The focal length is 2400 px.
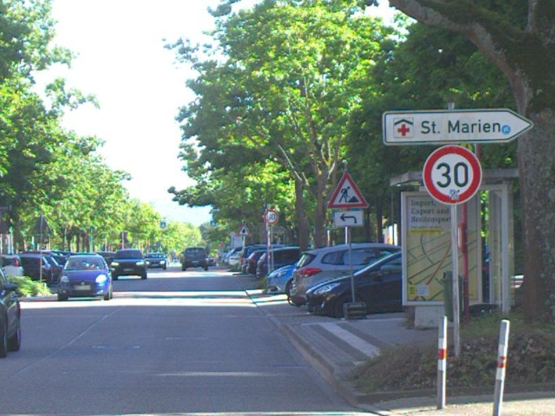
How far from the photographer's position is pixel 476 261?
3960 cm

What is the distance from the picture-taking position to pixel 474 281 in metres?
34.8

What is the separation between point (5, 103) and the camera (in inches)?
2820

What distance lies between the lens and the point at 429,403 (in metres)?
23.3

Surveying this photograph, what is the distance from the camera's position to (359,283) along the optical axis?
48.8 metres
